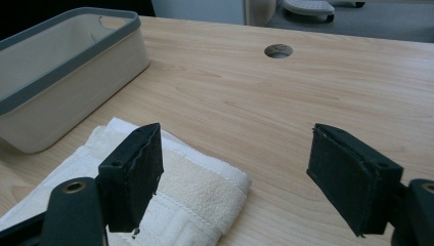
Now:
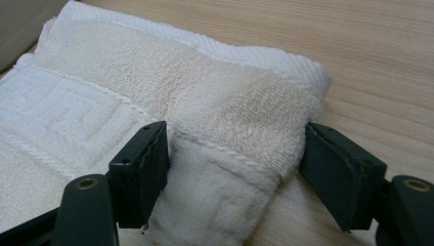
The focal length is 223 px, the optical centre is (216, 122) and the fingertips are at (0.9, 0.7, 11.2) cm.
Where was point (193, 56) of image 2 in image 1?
[183, 161]
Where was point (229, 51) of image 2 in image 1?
[203, 159]
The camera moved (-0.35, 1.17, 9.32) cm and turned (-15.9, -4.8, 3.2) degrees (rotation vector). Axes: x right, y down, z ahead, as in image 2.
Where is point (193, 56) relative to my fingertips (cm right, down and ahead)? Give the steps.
Match in image 1: (183, 161)
Lens distortion: small
With the camera's turn undone = (183, 161) rotated by (15.9, 4.8, -3.2) degrees = (203, 100)
Shift in y = 100 - 56 = 44 px
Pixels from centre = 100 - 122 = -22 px
Depth = (focal length · move down - pixels from centre · move ahead) / shift = (223 · 1.17 - (-22) · 9.32) / 44 = (260.91 - (-205.04)) / 44 = 465.95 / 44 = 10.6 cm
Right of the camera = (x - centre x) · depth / focal length = (193 - 216) · 10.6 / 223 = -1.1 cm
Down from the camera = (y - centre y) · depth / focal length = (56 - 122) · 10.6 / 223 = -3.1 cm
Offset = (right, down, depth) - fingertips = (-1.1, -3.1, 10.6) - (0.9, 0.7, 11.2) = (-2.0, -3.8, -0.6) cm
Would closing now pinch that exact spot? no
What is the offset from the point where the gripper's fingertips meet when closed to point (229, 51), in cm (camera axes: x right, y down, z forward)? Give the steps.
Match in image 1: (203, 159)
Lens distortion: small
With the camera's turn undone = (203, 159) rotated by (15.9, 4.8, -3.2) degrees = (222, 97)
Shift in y = 97 - 51 = 46 px
Pixels from centre = 97 - 122 = -25 px
Depth = (focal length · move down - pixels from centre · move ahead) / shift = (223 · 1.17 - (-25) · 9.32) / 46 = (260.91 - (-233)) / 46 = 493.91 / 46 = 10.7 cm
Right of the camera = (x - centre x) · depth / focal length = (229 - 216) · 10.7 / 223 = 0.6 cm
Down from the camera = (y - centre y) · depth / focal length = (51 - 122) · 10.7 / 223 = -3.4 cm
Offset = (right, down, depth) - fingertips = (0.6, -3.4, 10.7) - (0.9, 0.7, 11.2) = (-0.3, -4.1, -0.5) cm
Would closing now pinch that exact spot? no
